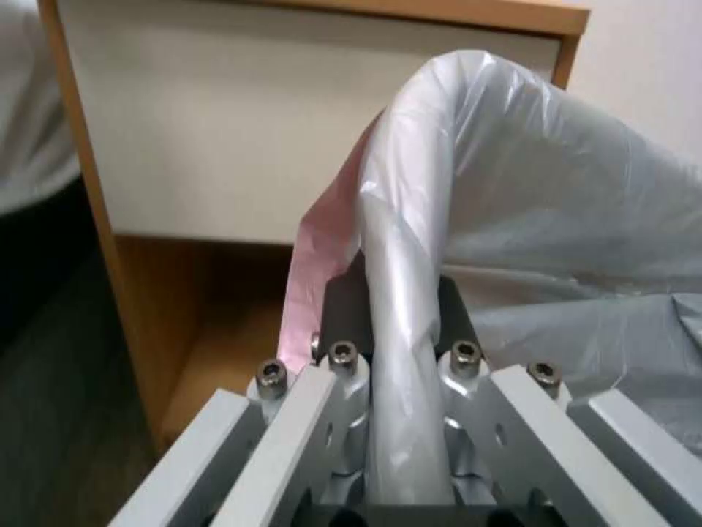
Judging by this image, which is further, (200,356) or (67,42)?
(200,356)

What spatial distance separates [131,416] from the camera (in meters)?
0.518

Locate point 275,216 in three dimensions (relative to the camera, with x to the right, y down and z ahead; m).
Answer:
(-0.067, -0.031, 0.314)

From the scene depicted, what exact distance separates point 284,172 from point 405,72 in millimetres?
112

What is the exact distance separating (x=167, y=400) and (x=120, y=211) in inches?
8.53

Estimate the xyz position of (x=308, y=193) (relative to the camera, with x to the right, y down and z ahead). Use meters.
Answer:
(-0.036, -0.044, 0.305)

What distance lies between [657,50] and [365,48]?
0.587 m

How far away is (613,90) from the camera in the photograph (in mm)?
590

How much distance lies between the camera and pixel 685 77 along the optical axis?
0.583m

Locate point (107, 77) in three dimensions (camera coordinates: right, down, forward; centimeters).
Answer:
(-18.2, -10.3, 26.4)

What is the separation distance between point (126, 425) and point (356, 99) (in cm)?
48.3

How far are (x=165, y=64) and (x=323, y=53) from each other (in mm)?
116

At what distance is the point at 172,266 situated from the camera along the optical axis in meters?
0.443

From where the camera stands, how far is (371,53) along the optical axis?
0.260 m

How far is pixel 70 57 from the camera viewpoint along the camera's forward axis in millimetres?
257

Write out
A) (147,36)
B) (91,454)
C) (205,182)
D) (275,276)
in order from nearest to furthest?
(147,36) → (205,182) → (91,454) → (275,276)

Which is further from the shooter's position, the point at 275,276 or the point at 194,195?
the point at 275,276

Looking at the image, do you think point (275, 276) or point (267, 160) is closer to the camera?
point (267, 160)

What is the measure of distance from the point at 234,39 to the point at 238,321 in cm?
38.0

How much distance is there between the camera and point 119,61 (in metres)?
0.259

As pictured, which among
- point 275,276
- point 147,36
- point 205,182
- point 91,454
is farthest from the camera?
point 275,276

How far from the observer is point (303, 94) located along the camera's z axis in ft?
0.889

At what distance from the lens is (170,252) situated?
0.435 m
